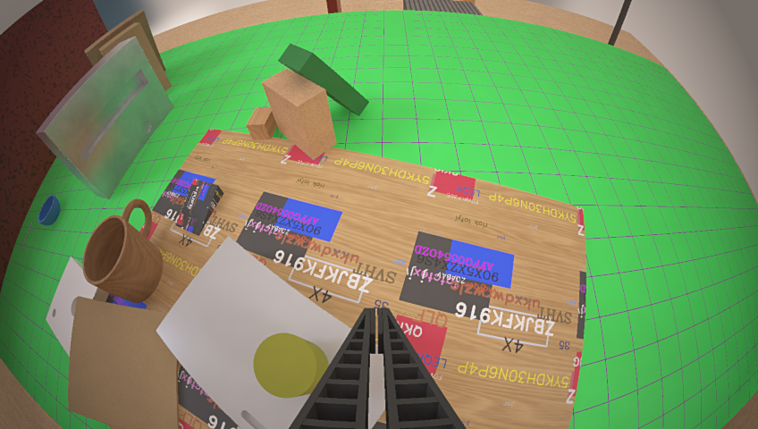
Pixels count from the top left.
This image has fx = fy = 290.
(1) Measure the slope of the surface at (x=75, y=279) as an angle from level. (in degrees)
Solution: 0 deg
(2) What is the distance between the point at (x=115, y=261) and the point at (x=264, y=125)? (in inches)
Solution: 10.4 inches
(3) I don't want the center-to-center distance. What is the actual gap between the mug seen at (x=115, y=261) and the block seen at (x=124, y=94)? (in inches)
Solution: 5.9 inches
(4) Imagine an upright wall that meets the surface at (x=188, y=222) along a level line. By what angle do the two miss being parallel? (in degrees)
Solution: 75 deg
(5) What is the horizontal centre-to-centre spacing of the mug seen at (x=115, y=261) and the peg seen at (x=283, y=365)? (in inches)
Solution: 9.8 inches
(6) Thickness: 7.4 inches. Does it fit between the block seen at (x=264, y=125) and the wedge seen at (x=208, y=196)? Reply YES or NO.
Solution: NO
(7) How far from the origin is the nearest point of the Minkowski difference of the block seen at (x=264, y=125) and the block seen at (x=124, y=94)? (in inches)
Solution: 9.5 inches
